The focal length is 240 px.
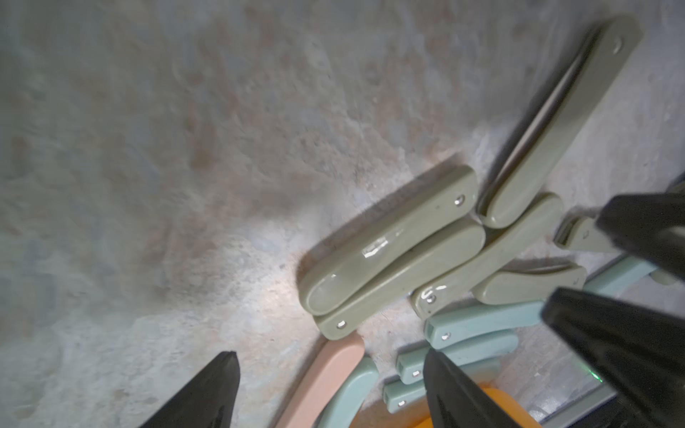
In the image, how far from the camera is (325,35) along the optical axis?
77 mm

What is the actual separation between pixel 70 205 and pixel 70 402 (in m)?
0.088

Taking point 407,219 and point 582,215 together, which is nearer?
point 407,219

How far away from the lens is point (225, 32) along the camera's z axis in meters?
0.071

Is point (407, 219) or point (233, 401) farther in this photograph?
point (407, 219)

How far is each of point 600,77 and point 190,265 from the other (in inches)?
7.84

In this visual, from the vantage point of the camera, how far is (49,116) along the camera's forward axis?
67 millimetres

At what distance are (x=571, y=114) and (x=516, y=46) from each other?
0.160 ft

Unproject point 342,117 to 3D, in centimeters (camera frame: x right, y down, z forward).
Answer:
(0.3, -3.7, 8.8)

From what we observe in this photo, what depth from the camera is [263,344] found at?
0.397 ft

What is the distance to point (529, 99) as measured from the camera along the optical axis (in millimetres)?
109

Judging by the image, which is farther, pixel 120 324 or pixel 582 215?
pixel 582 215

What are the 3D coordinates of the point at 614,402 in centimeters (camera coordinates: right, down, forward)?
(36.1, 21.4, 30.6)

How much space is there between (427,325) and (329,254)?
0.279 ft

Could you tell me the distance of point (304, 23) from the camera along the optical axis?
0.075 m

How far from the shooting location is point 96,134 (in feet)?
0.235

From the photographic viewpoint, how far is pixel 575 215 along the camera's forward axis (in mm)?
152
